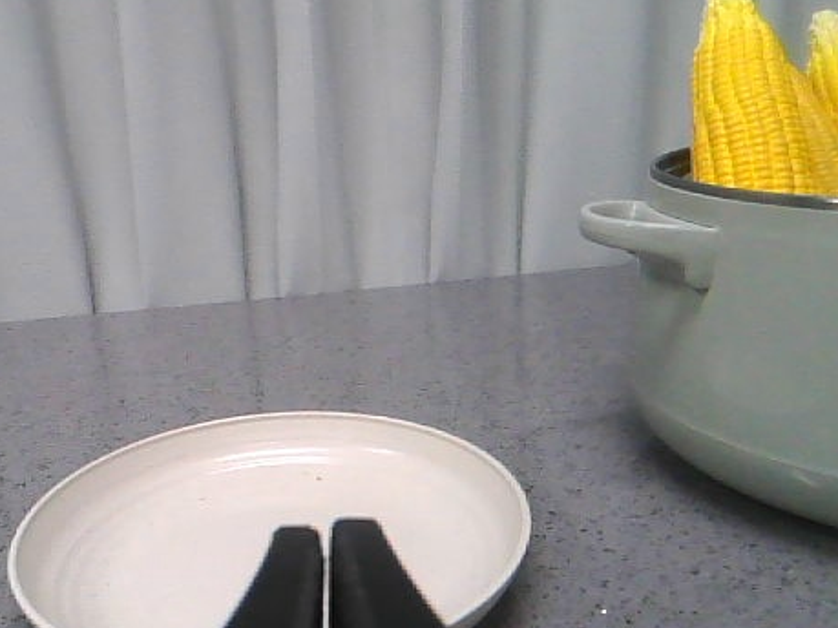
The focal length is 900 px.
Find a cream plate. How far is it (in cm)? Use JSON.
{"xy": [134, 559], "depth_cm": 36.4}
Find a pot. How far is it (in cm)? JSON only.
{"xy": [778, 371], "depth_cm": 33.4}
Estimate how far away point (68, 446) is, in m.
0.496
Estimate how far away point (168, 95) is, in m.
0.706
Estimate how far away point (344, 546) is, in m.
0.107
